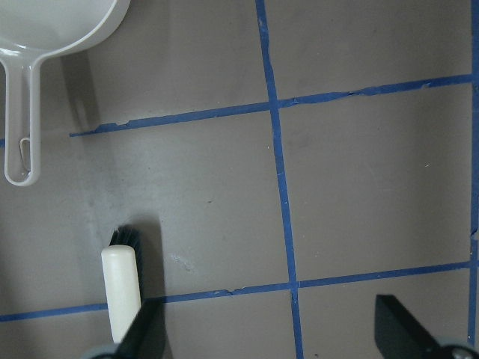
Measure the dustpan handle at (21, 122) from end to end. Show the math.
True span ≈ 13.0 cm
Edges: (21, 62), (21, 185)
Apparent span = 185 - 62 = 123 px
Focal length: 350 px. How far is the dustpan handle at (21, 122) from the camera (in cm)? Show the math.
Depth = focal length · true span / apparent span = 350 · 13.0 / 123 = 37.0 cm
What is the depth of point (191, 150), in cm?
42.0
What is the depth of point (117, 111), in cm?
41.0
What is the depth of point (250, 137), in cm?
41.6
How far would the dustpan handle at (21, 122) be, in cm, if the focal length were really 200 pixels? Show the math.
Depth = focal length · true span / apparent span = 200 · 13.0 / 123 = 21.1 cm
